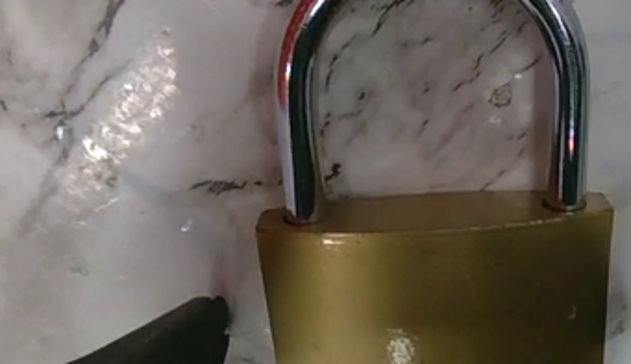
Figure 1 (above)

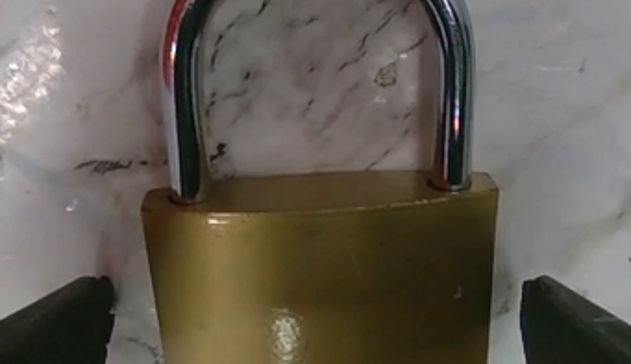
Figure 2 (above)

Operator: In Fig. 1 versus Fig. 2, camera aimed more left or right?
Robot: Left.
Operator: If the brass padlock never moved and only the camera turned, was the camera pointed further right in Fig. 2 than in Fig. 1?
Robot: Yes.
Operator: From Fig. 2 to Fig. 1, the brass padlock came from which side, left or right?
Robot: Left.
